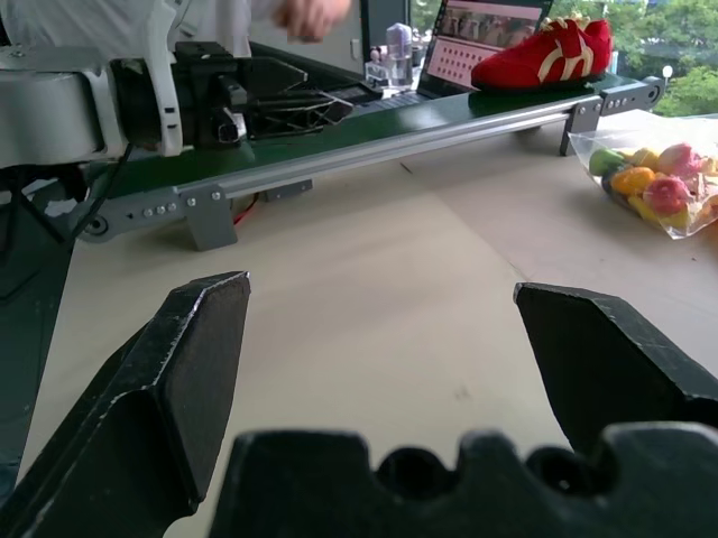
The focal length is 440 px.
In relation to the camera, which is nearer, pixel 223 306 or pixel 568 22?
pixel 223 306

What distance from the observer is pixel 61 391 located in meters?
0.318

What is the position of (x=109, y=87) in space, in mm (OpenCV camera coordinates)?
(-145, -105, 259)

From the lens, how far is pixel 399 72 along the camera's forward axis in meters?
1.077

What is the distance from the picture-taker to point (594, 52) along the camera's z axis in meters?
0.519

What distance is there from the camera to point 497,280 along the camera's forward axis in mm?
379

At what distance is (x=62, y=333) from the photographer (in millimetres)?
366

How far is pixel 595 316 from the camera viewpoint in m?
0.074

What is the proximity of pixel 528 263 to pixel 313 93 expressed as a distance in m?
0.233

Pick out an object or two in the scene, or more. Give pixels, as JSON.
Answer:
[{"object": "person", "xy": [304, 17]}]

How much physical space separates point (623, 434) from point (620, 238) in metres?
0.422

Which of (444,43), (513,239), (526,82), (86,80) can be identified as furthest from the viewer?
(444,43)

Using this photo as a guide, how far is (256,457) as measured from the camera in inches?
1.83

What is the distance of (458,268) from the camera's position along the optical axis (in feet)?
1.301

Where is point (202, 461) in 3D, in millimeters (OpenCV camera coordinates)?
(-24, 31, 69)

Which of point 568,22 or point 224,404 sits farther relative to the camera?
point 568,22

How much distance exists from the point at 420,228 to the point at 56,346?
340mm
